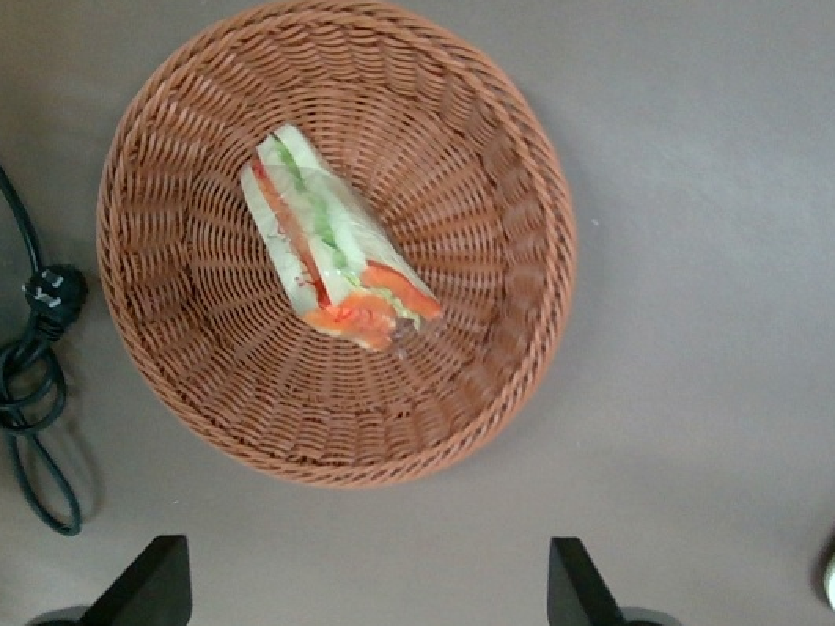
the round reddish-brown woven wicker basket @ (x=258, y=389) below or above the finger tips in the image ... above
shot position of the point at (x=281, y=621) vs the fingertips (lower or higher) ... lower
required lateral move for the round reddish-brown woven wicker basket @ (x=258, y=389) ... left
